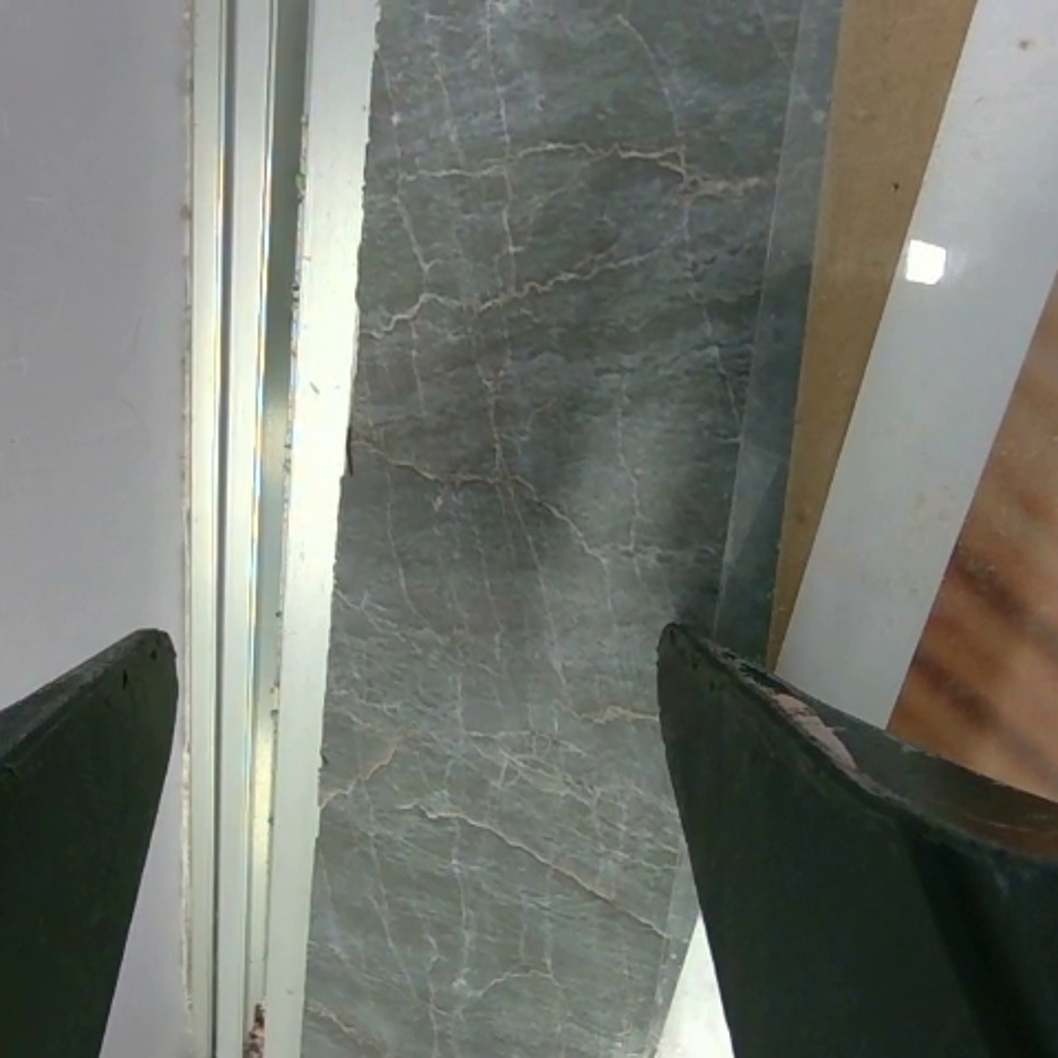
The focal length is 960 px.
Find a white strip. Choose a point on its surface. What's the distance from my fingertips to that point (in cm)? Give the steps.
Where the fingertips would meet: at (414, 651), depth ≈ 14.9 cm
White strip: at (1052, 49), depth ≈ 10.4 cm
Ahead = object depth − fingertip depth = 10.4 − 14.9 = -4.5 cm
Right of the fingertips ≈ 7.1 cm
Down from the fingertips ≈ -7.1 cm
Straight-line distance = √(ahead² + right² + down²) = √((-4.5)² + 7.1² + (-7.1)²) = 11.0 cm
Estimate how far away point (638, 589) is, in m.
0.152
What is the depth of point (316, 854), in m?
0.216
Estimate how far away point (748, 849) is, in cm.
10.8
